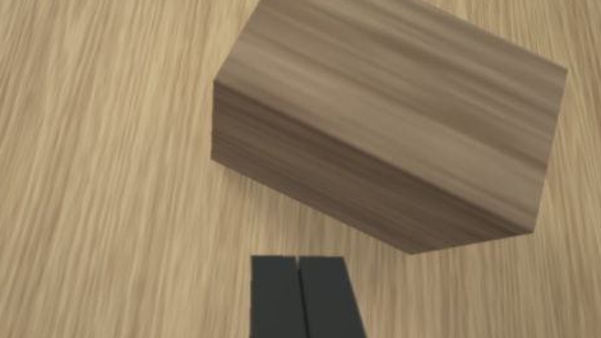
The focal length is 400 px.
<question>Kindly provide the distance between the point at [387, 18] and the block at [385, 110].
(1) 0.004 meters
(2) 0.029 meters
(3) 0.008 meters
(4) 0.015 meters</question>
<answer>(2)</answer>
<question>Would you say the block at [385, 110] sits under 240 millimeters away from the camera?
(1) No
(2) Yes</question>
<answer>(2)</answer>
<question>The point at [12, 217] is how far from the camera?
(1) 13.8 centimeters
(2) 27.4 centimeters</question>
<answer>(1)</answer>
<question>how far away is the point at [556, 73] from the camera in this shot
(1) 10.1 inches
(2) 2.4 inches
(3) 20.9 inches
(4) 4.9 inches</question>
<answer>(4)</answer>
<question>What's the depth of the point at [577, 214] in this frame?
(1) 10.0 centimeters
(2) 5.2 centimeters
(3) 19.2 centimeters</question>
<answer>(3)</answer>
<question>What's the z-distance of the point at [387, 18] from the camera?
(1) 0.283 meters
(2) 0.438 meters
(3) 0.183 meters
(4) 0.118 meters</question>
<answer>(4)</answer>
